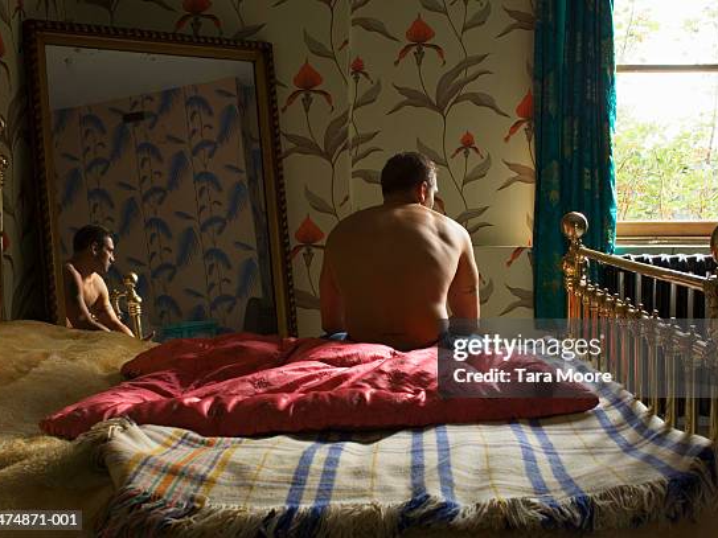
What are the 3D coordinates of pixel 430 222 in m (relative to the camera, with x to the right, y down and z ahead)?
(0.21, -0.13, 2.48)

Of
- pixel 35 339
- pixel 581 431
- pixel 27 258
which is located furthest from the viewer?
pixel 27 258

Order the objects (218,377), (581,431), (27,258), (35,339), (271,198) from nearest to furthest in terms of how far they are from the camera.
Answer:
(581,431) < (218,377) < (35,339) < (27,258) < (271,198)

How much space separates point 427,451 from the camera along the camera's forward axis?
139 centimetres

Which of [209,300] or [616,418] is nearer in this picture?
[616,418]

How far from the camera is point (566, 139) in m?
4.04

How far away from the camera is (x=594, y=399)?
65.1 inches

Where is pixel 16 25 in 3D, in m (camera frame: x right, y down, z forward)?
(-1.35, -0.96, 3.42)

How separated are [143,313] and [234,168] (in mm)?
773

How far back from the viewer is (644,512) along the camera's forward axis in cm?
119

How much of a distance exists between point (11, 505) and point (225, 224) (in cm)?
266

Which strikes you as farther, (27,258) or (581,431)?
(27,258)

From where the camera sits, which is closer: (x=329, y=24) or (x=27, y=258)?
(x=27, y=258)

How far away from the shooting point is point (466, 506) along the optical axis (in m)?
1.18

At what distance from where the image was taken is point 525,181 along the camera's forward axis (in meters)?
4.22

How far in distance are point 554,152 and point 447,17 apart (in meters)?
0.83

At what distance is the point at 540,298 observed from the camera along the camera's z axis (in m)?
4.08

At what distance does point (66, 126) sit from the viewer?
11.6 ft

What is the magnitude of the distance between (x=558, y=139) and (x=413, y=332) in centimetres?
201

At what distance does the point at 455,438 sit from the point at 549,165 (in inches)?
111

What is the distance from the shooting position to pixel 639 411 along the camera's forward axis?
163 cm

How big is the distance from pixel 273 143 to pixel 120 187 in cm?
74

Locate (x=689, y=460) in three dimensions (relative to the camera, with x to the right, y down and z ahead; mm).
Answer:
(487, 283, 1269)
